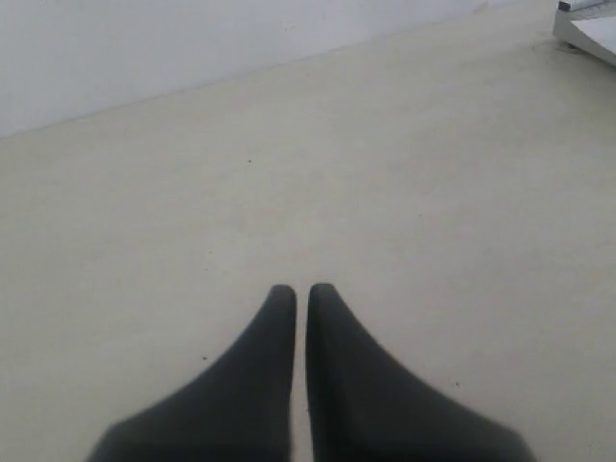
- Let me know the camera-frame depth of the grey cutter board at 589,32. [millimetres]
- 485 mm
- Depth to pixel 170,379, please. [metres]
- 0.303 m
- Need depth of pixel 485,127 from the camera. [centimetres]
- 44.9 cm
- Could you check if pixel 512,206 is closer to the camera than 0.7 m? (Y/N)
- Y
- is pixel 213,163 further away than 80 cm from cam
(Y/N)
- N
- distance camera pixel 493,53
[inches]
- 22.2 in
